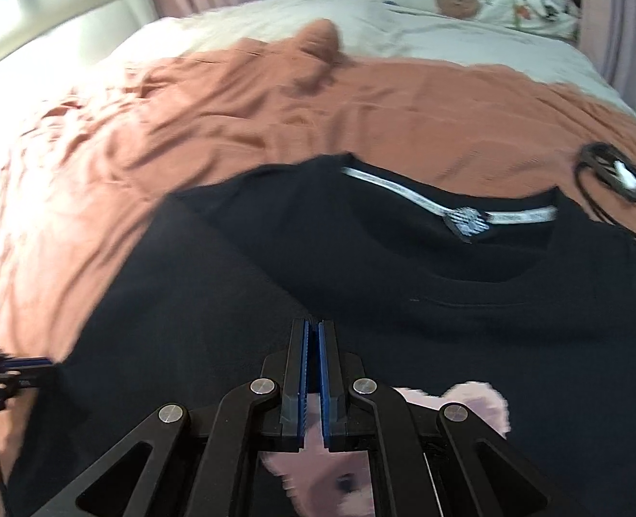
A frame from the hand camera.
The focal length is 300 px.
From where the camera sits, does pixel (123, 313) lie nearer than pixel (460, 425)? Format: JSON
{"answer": false}
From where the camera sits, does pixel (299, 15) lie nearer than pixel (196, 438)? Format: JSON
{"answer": false}
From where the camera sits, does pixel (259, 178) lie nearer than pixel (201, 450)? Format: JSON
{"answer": false}
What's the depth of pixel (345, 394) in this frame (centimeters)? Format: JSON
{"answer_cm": 7.6}
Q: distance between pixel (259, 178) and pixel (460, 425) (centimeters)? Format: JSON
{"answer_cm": 23.6}
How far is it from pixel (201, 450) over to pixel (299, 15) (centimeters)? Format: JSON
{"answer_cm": 80.4}
